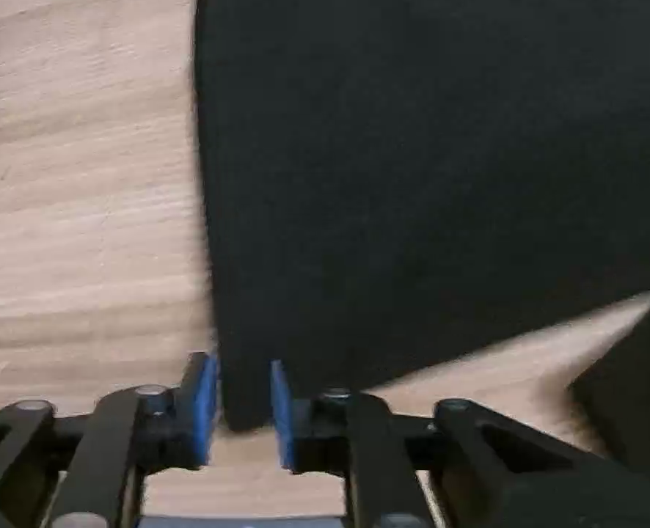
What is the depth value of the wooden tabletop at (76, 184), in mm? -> The wooden tabletop at (76, 184) sits about 237 millimetres away.
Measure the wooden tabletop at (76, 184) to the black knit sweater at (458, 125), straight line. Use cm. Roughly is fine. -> About 18 centimetres, straight-line.
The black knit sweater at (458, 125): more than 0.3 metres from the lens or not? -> no
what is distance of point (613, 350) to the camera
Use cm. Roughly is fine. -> Maybe 20 centimetres.
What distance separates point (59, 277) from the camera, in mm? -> It's roughly 216 millimetres from the lens.
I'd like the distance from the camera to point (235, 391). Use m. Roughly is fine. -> Looks like 0.20 metres.
